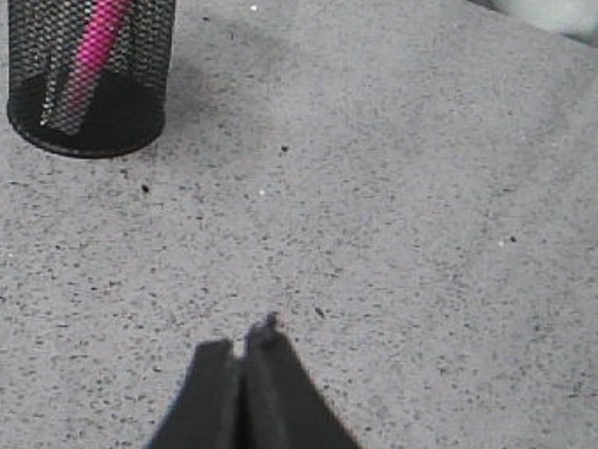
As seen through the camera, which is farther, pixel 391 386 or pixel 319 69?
pixel 319 69

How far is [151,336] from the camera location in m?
0.344

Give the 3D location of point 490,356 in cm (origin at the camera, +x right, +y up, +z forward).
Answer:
(8.0, -5.5, 37.7)

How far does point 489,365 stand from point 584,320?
0.062m

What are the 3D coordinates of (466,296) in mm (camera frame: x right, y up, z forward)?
(75, -32, 401)

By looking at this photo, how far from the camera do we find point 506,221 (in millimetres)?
451

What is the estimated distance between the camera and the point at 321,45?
1.823ft

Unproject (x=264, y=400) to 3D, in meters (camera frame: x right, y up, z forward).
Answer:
(-0.004, -0.019, 0.094)

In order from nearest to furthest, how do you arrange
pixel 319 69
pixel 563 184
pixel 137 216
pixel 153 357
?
pixel 153 357 → pixel 137 216 → pixel 563 184 → pixel 319 69

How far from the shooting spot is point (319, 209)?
428 millimetres

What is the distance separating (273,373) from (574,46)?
0.577m

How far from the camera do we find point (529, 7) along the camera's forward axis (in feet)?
2.234

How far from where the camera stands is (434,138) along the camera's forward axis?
499mm

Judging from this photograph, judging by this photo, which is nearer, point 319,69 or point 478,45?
point 319,69

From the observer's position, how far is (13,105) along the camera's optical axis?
417 millimetres

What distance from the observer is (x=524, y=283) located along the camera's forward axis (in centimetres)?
41.6

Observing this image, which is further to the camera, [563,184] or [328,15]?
[328,15]

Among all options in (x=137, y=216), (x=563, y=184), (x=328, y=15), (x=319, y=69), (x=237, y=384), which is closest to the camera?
(x=237, y=384)

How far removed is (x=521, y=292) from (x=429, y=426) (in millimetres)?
99

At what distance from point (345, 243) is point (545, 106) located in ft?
0.683

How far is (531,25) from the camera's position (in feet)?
2.087

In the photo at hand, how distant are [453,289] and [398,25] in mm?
256

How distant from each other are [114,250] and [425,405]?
0.477ft
